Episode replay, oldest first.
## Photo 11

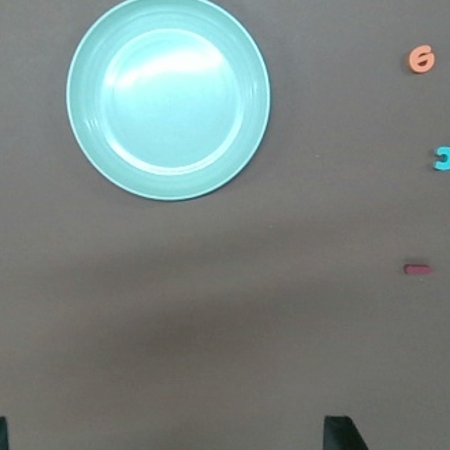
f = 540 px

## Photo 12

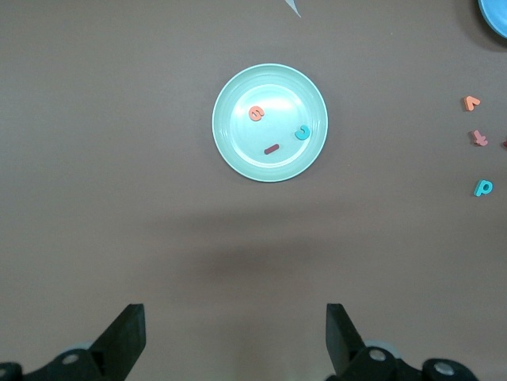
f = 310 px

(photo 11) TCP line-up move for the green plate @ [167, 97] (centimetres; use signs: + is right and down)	-2, -16
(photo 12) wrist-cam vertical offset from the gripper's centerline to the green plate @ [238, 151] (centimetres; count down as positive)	-10
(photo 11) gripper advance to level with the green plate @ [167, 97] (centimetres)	39
